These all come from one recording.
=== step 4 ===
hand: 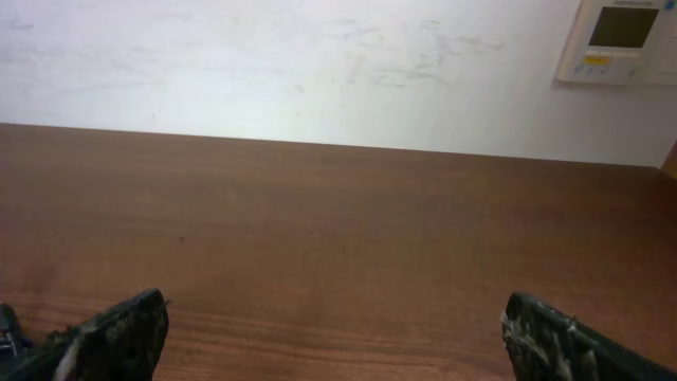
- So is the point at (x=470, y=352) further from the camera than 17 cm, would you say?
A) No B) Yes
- B) Yes
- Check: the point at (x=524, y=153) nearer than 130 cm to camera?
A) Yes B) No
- A) Yes
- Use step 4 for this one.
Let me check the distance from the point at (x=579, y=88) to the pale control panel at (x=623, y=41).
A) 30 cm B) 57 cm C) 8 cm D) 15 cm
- C) 8 cm
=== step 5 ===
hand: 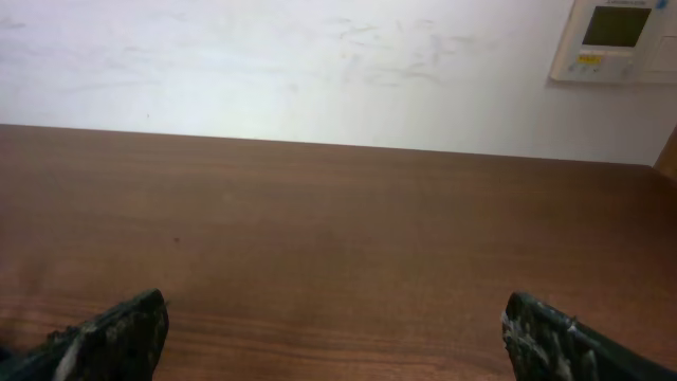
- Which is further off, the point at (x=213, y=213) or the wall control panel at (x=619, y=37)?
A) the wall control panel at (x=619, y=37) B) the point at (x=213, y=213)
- A) the wall control panel at (x=619, y=37)
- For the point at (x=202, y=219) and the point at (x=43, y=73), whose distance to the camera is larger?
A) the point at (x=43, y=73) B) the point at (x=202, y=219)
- A) the point at (x=43, y=73)
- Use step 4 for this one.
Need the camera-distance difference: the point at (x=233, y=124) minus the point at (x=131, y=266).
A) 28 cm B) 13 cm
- A) 28 cm
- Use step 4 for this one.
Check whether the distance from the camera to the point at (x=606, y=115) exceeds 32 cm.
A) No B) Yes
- B) Yes
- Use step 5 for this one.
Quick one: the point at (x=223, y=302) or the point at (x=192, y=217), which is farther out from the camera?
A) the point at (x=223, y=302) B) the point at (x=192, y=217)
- B) the point at (x=192, y=217)
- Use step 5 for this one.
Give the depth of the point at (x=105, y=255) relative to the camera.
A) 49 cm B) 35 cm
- B) 35 cm
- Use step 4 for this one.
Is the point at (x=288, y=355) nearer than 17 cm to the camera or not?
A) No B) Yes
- A) No
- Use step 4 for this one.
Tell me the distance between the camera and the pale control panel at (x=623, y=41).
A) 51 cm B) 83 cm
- A) 51 cm
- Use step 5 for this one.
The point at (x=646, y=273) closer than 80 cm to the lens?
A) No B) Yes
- B) Yes
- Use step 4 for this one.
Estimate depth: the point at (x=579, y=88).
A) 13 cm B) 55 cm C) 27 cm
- B) 55 cm
